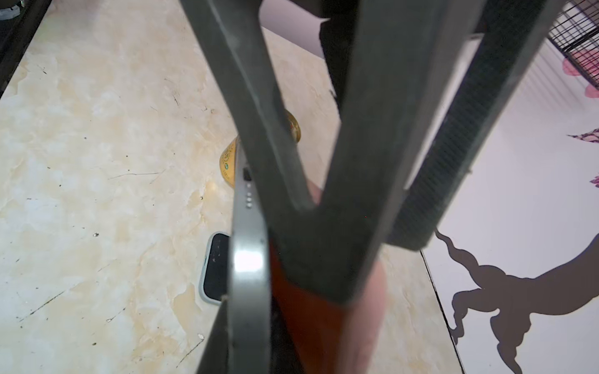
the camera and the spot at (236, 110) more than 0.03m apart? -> Yes.
